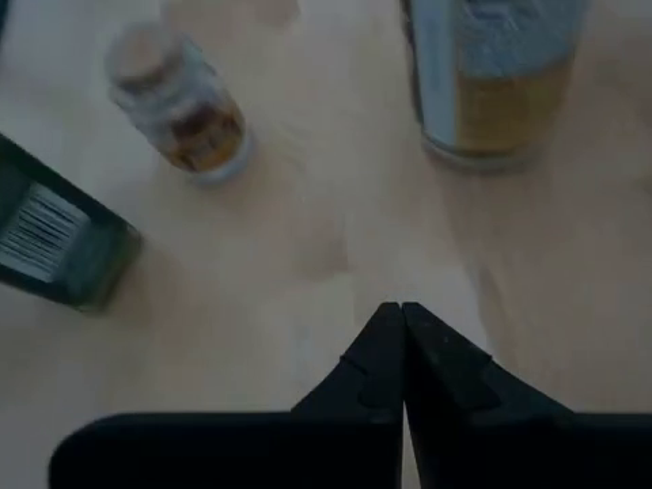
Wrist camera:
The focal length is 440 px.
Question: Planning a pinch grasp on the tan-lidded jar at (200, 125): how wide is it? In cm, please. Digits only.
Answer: 3.9

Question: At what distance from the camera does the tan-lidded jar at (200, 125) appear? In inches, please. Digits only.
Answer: 7.2

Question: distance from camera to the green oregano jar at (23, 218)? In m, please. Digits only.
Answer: 0.148

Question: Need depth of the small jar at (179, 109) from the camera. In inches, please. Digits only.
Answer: 6.8

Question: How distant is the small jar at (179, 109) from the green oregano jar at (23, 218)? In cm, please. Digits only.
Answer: 6.7

